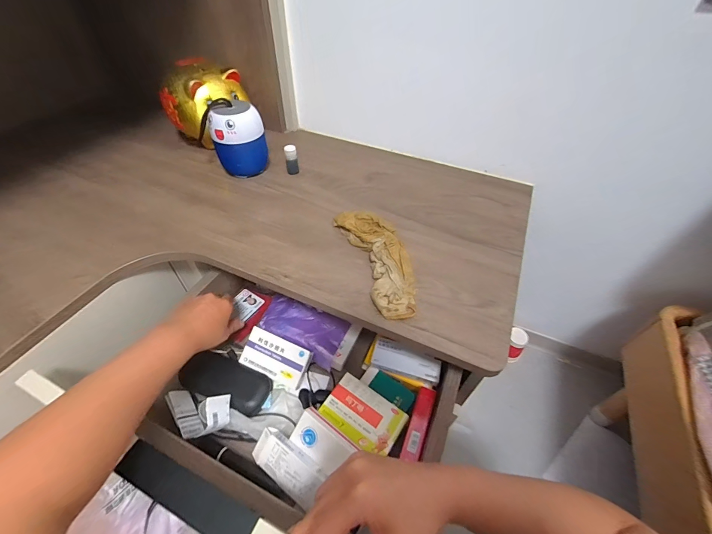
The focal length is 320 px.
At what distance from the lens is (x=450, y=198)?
58.0 cm

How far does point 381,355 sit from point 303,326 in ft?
0.451

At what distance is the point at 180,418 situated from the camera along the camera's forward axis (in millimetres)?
435

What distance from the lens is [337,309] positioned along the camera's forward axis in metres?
0.407

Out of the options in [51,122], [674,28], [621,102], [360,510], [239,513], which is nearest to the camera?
[360,510]

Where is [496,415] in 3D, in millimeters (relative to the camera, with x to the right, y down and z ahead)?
(345, 365, 778)

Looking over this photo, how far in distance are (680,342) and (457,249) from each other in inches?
16.53

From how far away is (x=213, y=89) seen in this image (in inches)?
22.88

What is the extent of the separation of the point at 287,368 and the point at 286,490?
0.152m

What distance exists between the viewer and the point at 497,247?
1.597 ft

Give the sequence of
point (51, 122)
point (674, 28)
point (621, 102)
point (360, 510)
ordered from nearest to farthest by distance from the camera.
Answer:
point (360, 510) → point (674, 28) → point (621, 102) → point (51, 122)

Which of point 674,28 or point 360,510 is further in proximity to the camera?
point 674,28

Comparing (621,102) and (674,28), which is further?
(621,102)

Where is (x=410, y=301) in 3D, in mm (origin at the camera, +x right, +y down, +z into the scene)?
(71, 45, 412)

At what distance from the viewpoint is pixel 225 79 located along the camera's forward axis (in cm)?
58.9

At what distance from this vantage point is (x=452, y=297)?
42.5 centimetres

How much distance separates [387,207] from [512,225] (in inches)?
8.19

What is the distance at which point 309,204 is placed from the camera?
0.554 meters

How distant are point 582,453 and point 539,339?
275 mm

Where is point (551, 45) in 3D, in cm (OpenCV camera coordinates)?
(43.1, -48.7, 69.6)

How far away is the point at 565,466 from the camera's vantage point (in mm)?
741

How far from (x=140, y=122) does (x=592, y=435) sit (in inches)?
52.64
